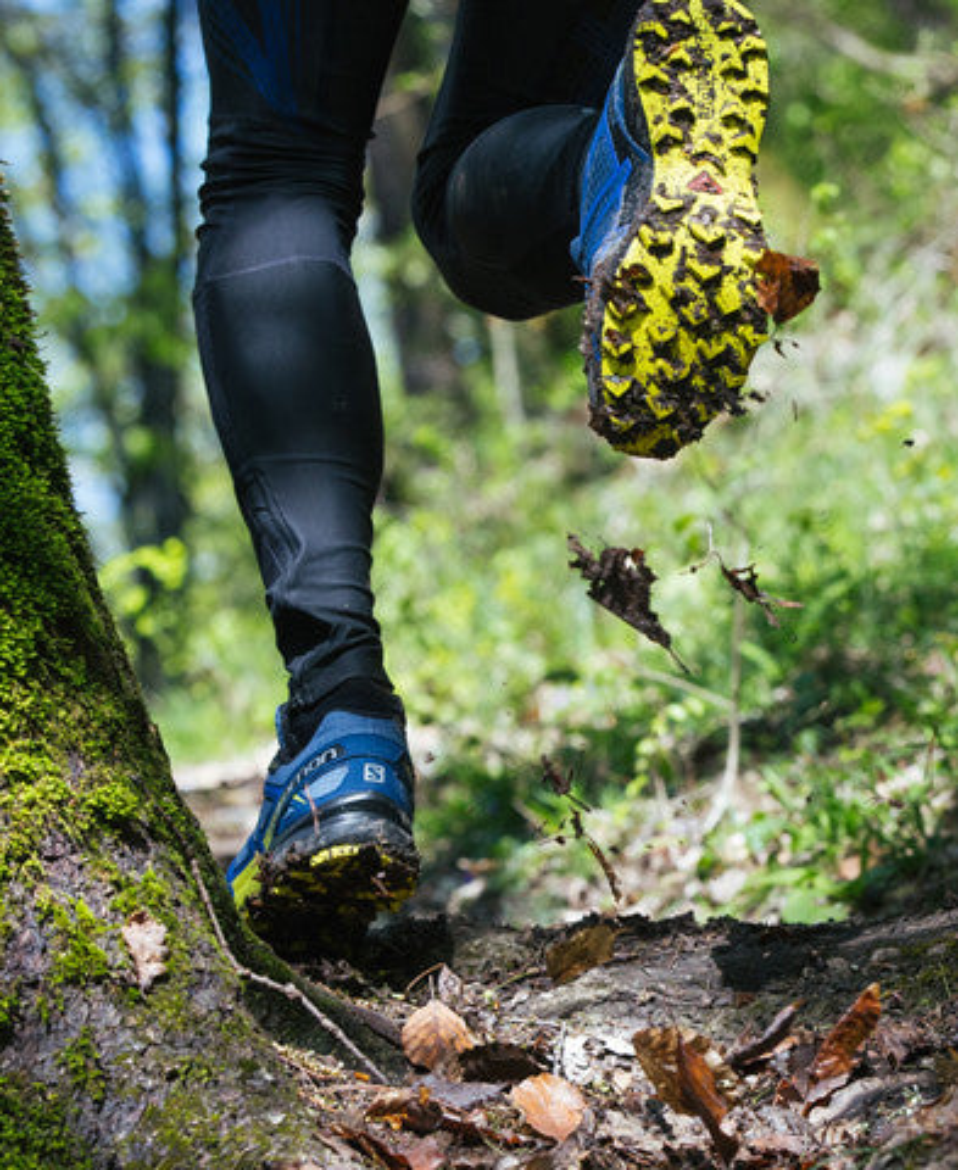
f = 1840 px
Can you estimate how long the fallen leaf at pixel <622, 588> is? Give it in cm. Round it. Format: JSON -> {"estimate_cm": 10}
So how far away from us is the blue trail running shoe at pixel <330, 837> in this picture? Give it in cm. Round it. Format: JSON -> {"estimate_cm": 100}
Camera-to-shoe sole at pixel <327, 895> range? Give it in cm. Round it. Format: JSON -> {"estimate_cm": 102}
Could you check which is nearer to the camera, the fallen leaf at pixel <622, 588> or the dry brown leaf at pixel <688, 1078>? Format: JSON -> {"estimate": "dry brown leaf"}
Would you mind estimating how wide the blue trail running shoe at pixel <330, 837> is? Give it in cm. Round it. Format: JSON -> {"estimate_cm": 9}
